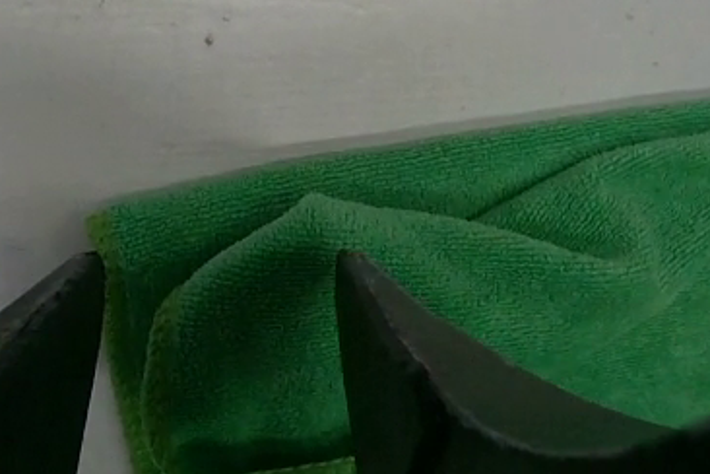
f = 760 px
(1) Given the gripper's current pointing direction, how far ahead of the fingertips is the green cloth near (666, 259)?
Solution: About 3 centimeters
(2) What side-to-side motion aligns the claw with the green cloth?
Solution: 11 centimeters right
